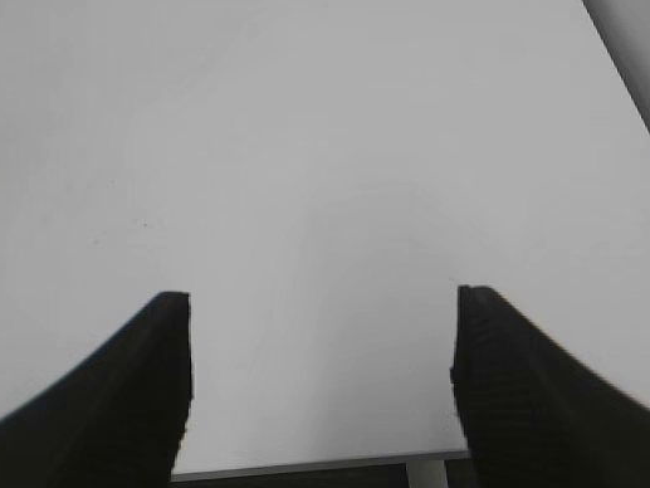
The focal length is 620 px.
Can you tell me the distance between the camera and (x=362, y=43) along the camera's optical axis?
20.11 inches

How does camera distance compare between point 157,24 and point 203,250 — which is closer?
point 203,250

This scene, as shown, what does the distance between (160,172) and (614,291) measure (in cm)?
31.2

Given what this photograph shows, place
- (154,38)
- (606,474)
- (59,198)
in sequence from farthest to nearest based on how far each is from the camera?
(154,38)
(59,198)
(606,474)

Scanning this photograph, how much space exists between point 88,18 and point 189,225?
0.842 ft

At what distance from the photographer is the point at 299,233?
0.410 metres

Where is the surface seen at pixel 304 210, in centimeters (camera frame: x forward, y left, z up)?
(42.0, 1.4, 2.3)

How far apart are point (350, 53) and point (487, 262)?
21.9 centimetres

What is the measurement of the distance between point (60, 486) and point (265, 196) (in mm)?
367

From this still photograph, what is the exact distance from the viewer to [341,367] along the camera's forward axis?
14.16 inches

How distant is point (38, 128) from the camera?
1.554 feet

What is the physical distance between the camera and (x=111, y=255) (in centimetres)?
40.8

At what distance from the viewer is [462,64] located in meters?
0.491

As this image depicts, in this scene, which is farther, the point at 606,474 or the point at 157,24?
the point at 157,24

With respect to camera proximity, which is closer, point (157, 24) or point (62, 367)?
point (62, 367)

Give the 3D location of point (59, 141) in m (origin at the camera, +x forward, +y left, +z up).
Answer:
(0.465, 0.200, 0.077)

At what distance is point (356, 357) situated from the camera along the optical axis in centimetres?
36.3

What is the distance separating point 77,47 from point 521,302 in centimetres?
41.5

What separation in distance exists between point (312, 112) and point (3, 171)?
230 mm

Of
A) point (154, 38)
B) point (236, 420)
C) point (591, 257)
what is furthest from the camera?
point (154, 38)

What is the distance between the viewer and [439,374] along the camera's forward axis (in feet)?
1.165

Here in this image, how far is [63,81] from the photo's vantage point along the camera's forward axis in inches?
19.74

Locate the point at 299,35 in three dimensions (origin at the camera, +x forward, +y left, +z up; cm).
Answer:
(51.9, 2.2, 17.8)
